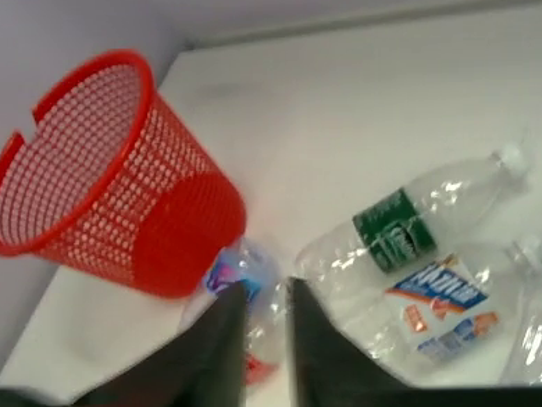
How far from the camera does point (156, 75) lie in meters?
0.989

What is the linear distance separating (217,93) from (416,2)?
1.065 feet

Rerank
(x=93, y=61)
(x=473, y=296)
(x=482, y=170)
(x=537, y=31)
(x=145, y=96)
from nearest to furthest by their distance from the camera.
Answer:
(x=473, y=296)
(x=482, y=170)
(x=145, y=96)
(x=537, y=31)
(x=93, y=61)

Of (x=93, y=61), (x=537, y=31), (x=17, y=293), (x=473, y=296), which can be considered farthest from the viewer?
(x=17, y=293)

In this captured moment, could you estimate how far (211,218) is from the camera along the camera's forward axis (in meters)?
0.620

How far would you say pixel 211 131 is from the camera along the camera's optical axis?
824 mm

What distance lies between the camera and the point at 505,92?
1.838 ft

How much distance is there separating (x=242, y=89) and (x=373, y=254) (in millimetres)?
434

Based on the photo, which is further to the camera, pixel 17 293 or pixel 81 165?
pixel 17 293

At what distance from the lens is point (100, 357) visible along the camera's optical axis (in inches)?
27.77

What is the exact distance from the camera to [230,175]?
744 mm

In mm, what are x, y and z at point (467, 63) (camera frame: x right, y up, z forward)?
(220, 157, 612)

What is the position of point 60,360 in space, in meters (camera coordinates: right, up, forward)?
(-0.288, -0.215, 0.752)

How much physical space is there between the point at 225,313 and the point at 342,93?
2.026 ft

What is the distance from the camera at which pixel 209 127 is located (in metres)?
0.836

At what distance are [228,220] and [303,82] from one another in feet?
0.785

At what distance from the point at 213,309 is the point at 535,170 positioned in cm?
46.0

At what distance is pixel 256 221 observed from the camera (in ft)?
2.198

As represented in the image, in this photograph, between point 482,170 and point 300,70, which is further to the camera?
point 300,70

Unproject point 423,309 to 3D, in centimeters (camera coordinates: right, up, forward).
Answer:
(11.8, -8.2, 41.9)

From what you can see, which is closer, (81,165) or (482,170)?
(482,170)

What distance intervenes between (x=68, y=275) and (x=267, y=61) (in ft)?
1.461

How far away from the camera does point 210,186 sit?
61.7cm
